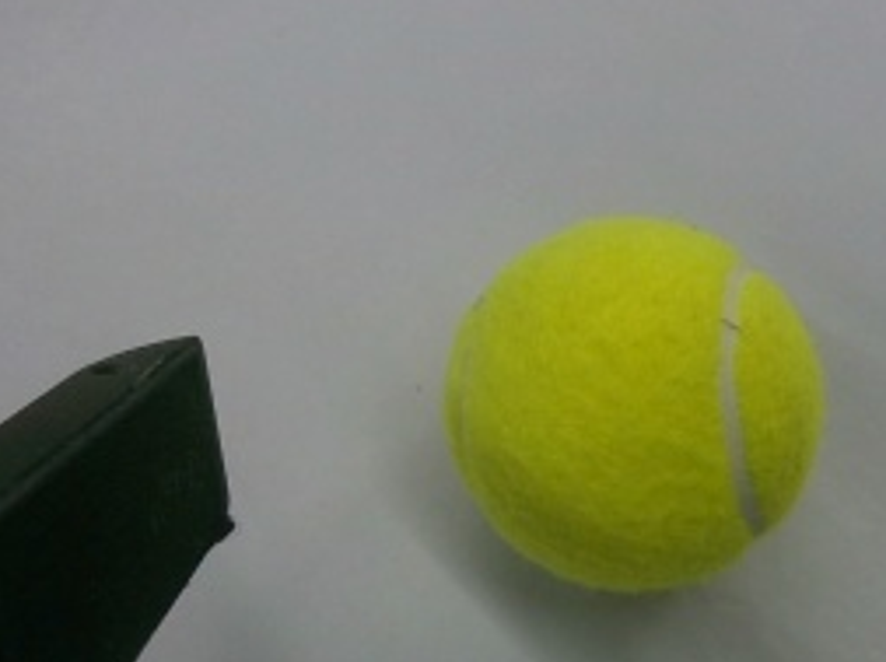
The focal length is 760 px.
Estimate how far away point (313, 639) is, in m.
0.16
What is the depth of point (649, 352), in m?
0.11
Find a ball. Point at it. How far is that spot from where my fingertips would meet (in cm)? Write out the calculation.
Where the fingertips would meet: pixel (601, 418), depth ≈ 11.2 cm
Ball: pixel (635, 404), depth ≈ 11.1 cm
Ahead = object depth - fingertip depth = 11.1 - 11.2 = -0.1 cm
Right of the fingertips ≈ 0.5 cm
Down from the fingertips ≈ -0.2 cm
Distance = √(ahead² + right² + down²) = √((-0.1)² + 0.5² + (-0.2)²) = 0.5 cm
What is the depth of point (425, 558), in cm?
16.2
